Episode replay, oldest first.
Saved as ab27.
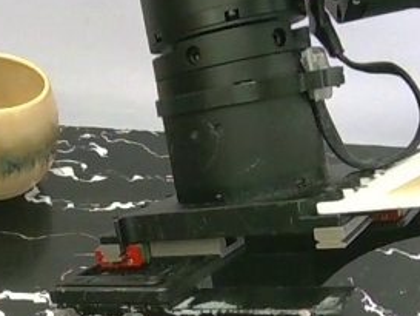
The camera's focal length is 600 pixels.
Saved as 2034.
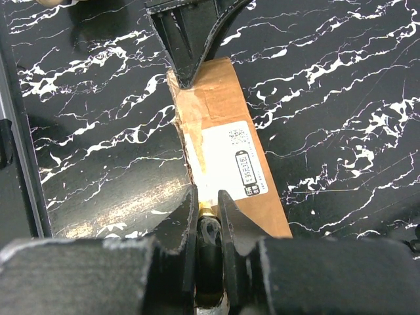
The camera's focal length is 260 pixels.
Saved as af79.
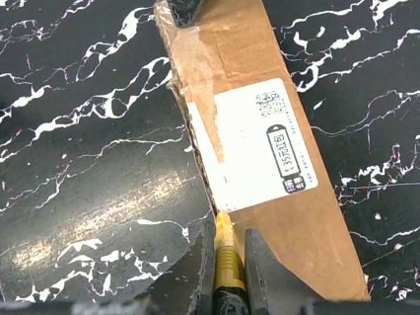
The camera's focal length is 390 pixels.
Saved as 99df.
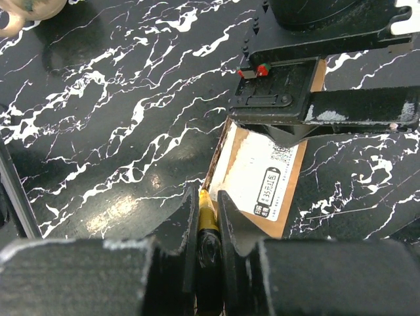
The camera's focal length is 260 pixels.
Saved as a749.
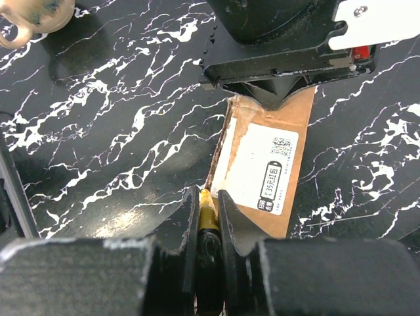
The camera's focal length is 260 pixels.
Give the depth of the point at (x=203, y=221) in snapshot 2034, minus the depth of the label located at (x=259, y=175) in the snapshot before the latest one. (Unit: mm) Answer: -113
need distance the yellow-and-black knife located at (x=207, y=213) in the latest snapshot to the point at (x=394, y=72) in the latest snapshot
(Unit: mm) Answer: 315
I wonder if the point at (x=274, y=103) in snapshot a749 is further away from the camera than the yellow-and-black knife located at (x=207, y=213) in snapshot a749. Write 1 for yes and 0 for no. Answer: 1
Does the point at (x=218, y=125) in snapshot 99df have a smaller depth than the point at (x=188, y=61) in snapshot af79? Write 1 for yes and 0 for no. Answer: 0
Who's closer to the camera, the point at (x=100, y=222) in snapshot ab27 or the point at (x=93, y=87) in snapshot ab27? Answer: point at (x=100, y=222) in snapshot ab27
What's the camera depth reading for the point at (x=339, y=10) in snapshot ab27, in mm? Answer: 230
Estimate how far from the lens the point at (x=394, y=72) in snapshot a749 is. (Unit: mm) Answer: 305
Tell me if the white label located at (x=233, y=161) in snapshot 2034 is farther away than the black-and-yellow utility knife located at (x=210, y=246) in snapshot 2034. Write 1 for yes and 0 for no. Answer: 1
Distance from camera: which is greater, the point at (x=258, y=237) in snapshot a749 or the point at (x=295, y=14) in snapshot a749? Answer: point at (x=295, y=14) in snapshot a749
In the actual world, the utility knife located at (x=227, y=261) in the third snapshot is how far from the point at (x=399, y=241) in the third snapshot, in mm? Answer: 218
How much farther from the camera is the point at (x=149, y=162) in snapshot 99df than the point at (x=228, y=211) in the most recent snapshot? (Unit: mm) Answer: 209
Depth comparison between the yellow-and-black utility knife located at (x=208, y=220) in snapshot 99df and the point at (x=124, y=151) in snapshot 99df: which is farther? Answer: point at (x=124, y=151) in snapshot 99df
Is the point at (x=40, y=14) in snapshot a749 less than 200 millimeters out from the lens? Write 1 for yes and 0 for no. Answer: 0
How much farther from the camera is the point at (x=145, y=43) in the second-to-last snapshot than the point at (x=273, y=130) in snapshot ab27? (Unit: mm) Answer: 138
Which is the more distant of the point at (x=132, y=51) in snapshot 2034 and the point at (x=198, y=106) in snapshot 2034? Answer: point at (x=132, y=51) in snapshot 2034
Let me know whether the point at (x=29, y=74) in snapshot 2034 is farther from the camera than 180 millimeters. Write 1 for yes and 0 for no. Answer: 1
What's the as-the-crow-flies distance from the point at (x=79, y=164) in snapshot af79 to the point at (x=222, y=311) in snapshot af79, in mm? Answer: 257
